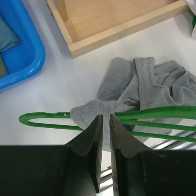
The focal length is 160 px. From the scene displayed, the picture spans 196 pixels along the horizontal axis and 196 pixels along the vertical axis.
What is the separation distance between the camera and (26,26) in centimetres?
27.5

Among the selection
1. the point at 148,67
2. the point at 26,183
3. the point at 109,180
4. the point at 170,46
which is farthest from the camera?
the point at 170,46

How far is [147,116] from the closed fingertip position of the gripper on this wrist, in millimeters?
43

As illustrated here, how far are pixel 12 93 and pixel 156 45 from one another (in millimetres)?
383

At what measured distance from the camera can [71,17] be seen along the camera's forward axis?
404 mm

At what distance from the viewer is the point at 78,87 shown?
1.304 feet

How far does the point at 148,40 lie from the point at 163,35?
0.156ft

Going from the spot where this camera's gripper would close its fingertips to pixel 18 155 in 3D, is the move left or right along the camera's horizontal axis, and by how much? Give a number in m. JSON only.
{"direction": "left", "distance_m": 0.024}

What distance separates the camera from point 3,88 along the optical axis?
27.1 cm

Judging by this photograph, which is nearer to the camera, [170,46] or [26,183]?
[26,183]

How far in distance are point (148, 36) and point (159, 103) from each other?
19.5cm

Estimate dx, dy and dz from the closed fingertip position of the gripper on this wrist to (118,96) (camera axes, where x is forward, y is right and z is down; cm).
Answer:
(21.8, 4.0, -2.3)

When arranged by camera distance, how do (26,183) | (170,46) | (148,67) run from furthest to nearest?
1. (170,46)
2. (148,67)
3. (26,183)

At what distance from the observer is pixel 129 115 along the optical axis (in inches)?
6.57

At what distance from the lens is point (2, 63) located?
0.377 m

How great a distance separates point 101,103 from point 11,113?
0.919 ft

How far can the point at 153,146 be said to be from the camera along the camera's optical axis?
0.400 metres

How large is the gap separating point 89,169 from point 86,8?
1.417 feet

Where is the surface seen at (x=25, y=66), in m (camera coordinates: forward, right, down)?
(0.388, -0.173, -0.076)

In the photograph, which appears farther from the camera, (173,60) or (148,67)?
(173,60)

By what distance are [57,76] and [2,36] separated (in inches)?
5.85

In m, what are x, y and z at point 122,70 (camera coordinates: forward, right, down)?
(0.386, 0.058, -0.066)

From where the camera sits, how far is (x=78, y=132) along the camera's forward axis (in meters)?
0.389

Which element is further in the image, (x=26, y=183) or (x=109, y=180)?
(x=109, y=180)

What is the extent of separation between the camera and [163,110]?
0.491 ft

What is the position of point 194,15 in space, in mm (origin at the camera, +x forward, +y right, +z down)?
(433, 271, -233)

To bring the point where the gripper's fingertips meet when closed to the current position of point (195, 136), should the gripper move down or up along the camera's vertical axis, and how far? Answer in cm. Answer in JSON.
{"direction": "down", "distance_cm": 8.1}
